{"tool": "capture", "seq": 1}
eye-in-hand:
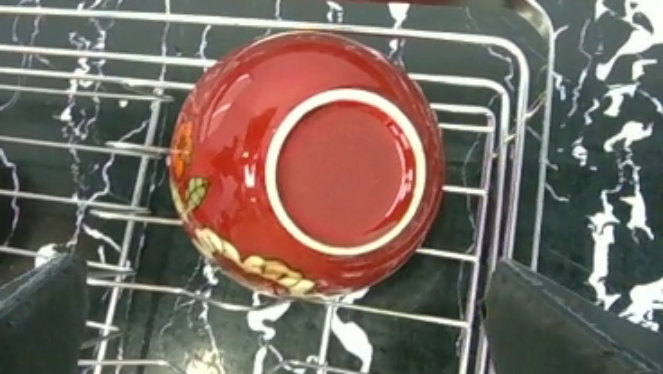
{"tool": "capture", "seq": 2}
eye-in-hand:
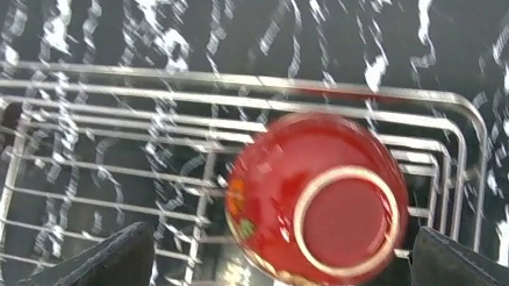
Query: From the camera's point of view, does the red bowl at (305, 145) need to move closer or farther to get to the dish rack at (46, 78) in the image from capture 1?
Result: Farther.
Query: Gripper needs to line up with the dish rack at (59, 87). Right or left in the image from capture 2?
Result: Left.
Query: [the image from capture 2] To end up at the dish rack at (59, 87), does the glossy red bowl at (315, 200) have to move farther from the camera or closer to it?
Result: Farther.
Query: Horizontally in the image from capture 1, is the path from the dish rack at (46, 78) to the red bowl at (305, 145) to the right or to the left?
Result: Right.
